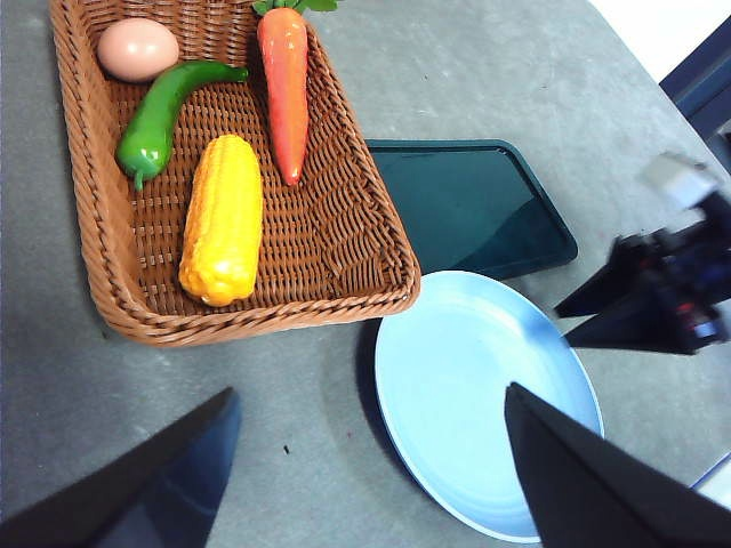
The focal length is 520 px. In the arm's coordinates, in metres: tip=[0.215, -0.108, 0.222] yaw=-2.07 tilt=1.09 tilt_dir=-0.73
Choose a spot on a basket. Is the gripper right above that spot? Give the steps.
Basket: at (344, 244)
Where the gripper would land: below the image
Offset right in the image ≈ 0.047 m
Offset up in the image ≈ 0.207 m
Image right, in the arm's axes = (cos(yaw), sin(yaw)) = (cos(-2.07), sin(-2.07)) = (-0.479, -0.878)
Image up, in the arm's axes = (-sin(yaw), cos(yaw)) = (0.878, -0.479)
Move = offset right × image right + offset up × image up = 0.047 × (-0.479, -0.878) + 0.207 × (0.878, -0.479) = (0.159, -0.140) m
Goal = tip + move = (0.215, -0.108) + (0.159, -0.140) = (0.374, -0.248) m
Distance to move = √(0.159² + (-0.140)²) = 0.212 m
Lined up (within 0.02 m)? 0.212 ≥ 0.02, so no
